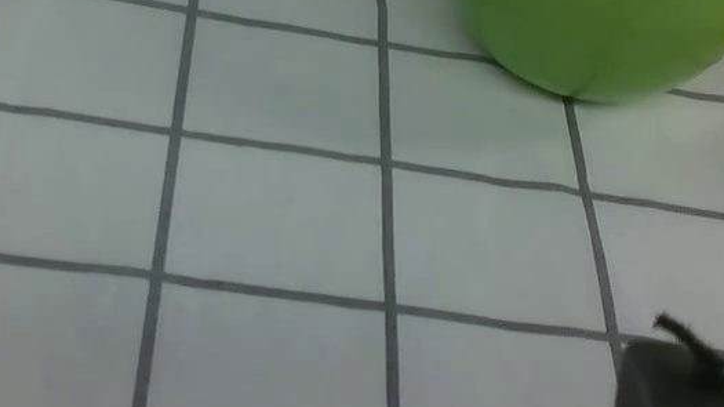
[request] What is the distance between the camera and point (447, 249) (inches)? Round it. Leave out the unit.
[reply] 11
[request] From point (221, 244), how far is point (473, 280) (inches)? Round it. Leave out the unit.
[reply] 2
[request] What distance is there between point (447, 249) and point (149, 84) (inches)? Round it. Leave out the unit.
[reply] 3
[request] How far does the camera sit from point (237, 153) (inches)? Round it. Leave out the unit.
[reply] 11
[request] Please report the distance between the lens and point (221, 244). In inches, please. Round it. Leave out the unit.
[reply] 10
